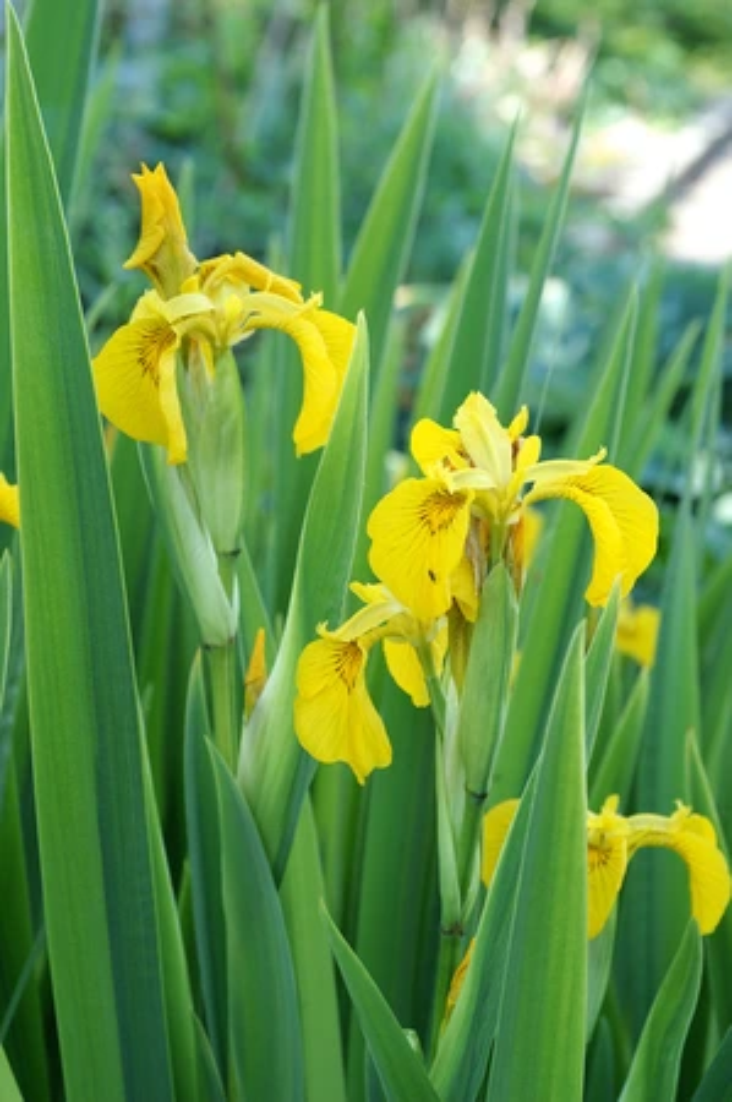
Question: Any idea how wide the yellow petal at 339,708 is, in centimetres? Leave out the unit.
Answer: 2.6

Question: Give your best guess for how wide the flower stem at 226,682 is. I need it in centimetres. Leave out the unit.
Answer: 1.0

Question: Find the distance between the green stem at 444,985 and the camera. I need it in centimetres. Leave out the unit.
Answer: 79.9

